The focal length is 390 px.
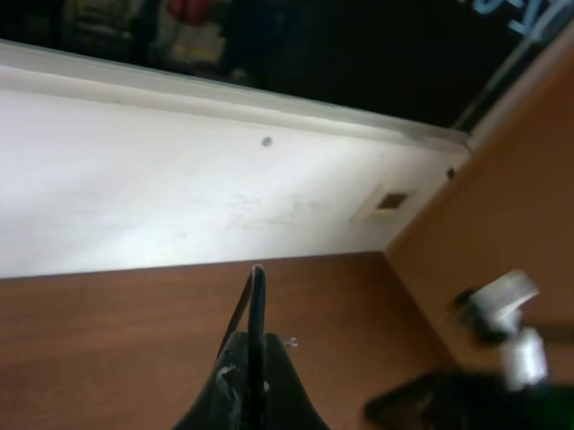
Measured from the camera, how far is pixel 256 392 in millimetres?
66

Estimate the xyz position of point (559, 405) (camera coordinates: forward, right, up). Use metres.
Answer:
(0.247, 0.167, -0.117)

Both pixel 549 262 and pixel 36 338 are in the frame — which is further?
pixel 549 262

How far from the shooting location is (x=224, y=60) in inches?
22.02

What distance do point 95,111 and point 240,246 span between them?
44.0cm

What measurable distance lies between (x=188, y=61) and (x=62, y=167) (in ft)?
0.75

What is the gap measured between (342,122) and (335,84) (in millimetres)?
66

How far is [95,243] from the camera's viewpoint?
2.109 ft

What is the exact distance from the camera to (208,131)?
1.875 ft

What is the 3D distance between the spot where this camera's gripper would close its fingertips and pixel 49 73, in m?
0.47

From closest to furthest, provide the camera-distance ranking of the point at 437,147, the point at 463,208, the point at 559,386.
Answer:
the point at 559,386
the point at 437,147
the point at 463,208

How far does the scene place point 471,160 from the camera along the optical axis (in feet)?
3.11

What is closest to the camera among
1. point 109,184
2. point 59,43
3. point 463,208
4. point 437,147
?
point 59,43

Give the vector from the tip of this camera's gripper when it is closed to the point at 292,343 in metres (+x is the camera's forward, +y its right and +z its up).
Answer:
(0.696, 0.017, -0.228)

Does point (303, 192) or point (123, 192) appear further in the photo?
point (303, 192)

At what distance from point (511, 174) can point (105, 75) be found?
82.6 cm

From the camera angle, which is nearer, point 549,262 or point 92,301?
point 92,301

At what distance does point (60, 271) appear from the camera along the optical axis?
2.165ft

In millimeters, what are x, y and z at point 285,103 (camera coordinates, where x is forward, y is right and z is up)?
(636, -4, 183)

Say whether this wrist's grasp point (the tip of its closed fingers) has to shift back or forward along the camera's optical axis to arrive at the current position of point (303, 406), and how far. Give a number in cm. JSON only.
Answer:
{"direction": "back", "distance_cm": 3.5}

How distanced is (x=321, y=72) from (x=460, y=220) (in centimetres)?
55.0

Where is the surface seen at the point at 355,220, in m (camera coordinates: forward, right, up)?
(0.958, 0.166, -0.013)

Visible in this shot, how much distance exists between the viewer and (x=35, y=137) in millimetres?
464

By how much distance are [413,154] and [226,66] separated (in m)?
0.46

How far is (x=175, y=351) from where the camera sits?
0.67 metres

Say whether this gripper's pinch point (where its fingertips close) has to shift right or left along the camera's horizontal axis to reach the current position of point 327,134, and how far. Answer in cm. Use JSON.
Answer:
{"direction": "right", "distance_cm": 7.5}

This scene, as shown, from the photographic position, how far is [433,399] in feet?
0.85
